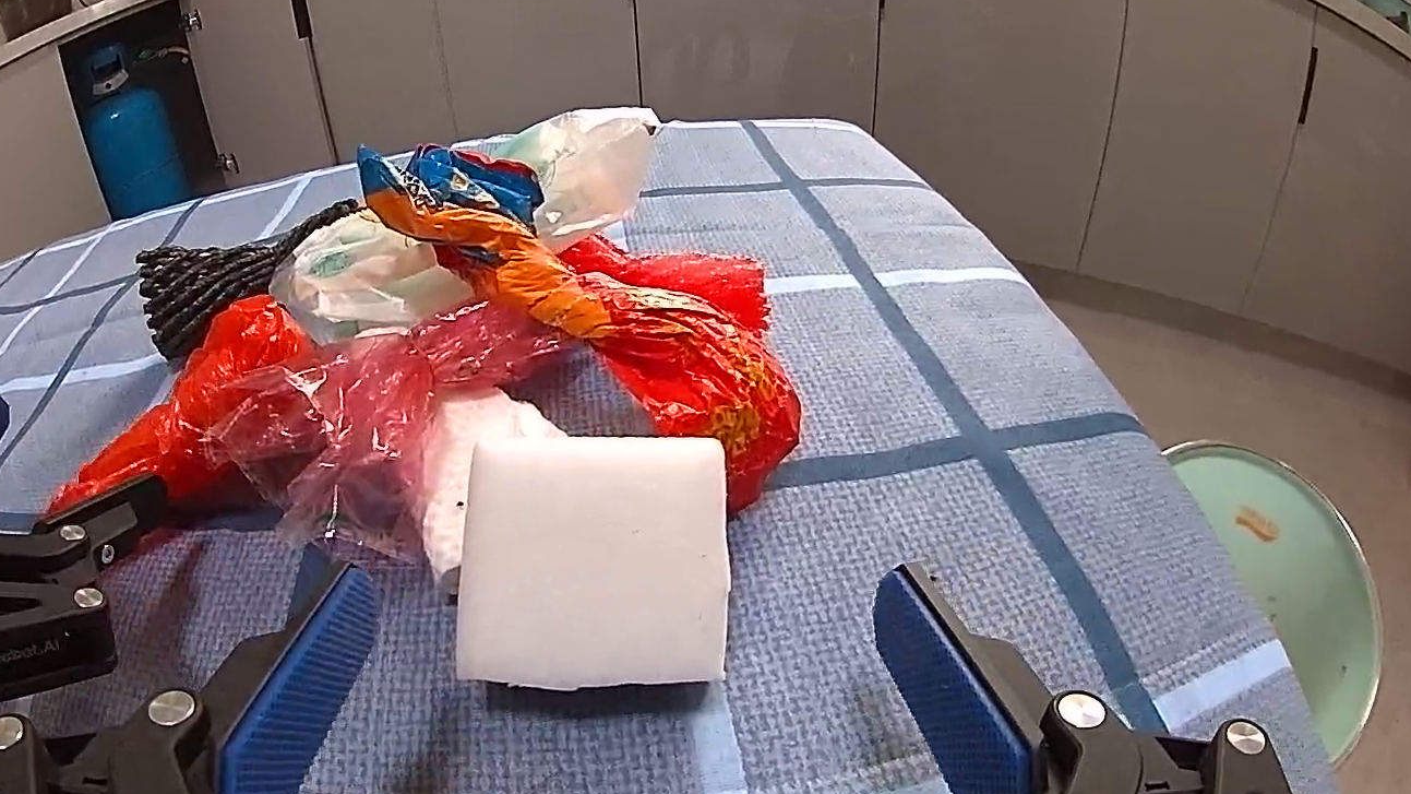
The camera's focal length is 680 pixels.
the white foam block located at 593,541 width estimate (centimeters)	5.6
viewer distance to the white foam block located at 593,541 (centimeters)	13.6
